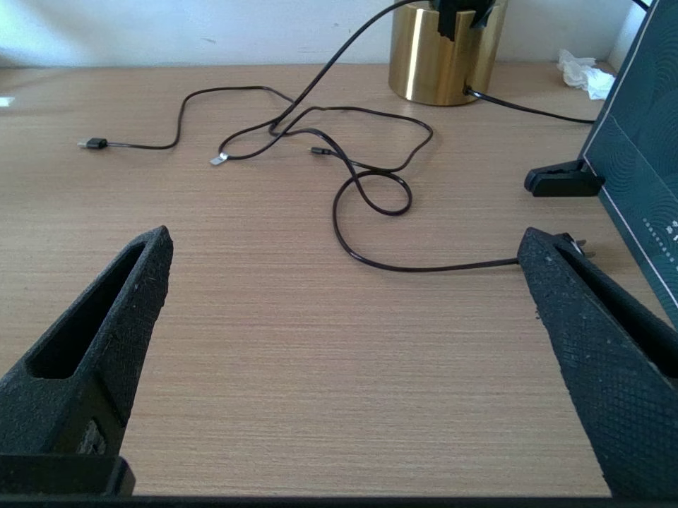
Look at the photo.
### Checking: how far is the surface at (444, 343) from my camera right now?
It's 32 cm away.

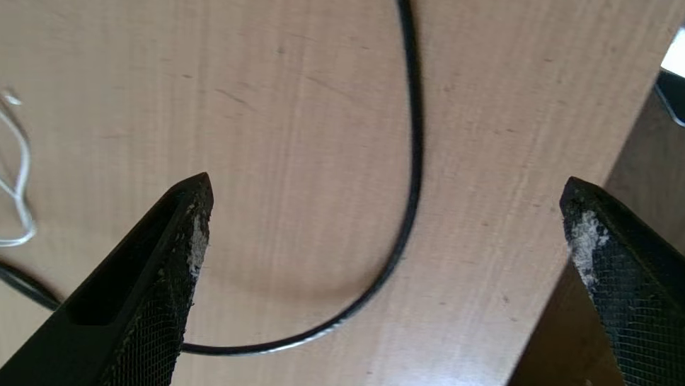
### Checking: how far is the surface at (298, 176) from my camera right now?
It's 23 cm away.

